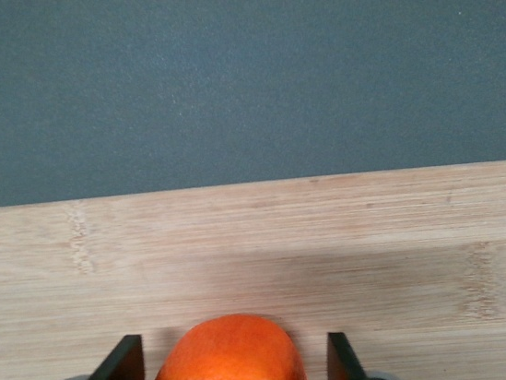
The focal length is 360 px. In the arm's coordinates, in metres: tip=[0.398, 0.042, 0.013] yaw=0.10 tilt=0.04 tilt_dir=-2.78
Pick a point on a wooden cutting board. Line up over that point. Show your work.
Wooden cutting board: at (425, 263)
Spot straight below the gripper: (236, 360)
Error right in the image ≈ 0.088 m
Error up in the image ≈ 0.042 m
Image right, in the arm's axes = (cos(yaw), sin(yaw)) = (cos(0.10), sin(0.10)) = (0.995, 0.100)
Image up, in the arm's axes = (-sin(yaw), cos(yaw)) = (-0.100, 0.995)
Move = error right × image right + error up × image up = 0.088 × (0.995, 0.100) + 0.042 × (-0.100, 0.995) = (0.083, 0.051) m
New position = tip + move = (0.398, 0.042) + (0.083, 0.051) = (0.481, 0.093) m
Length of the move = √(0.083² + 0.051²) = 0.097 m
Already lined up (within 0.02 m)? 0.097 ≥ 0.02, so no
